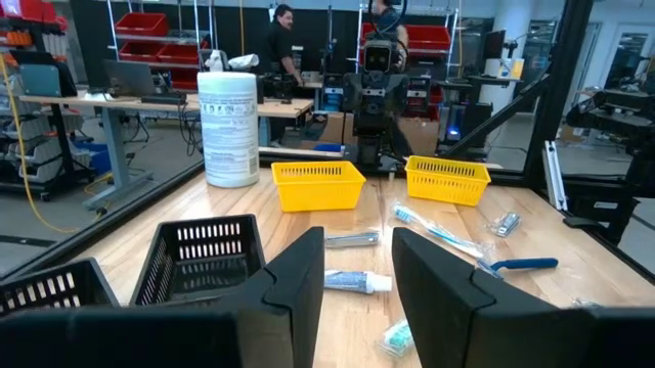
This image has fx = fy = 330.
<question>Approaching the thin blue razor handle @ <530, 262> to sweep it over to the white toothpaste tube @ <366, 282>: come at it from the right or left, in camera terms?</question>
<answer>right</answer>
<question>As the camera sees it, on which side, left or right, is the white toothpaste tube @ <366, 282> free to be touched without a sideways swipe also catching the thin blue razor handle @ <530, 262>?</question>
<answer>left</answer>
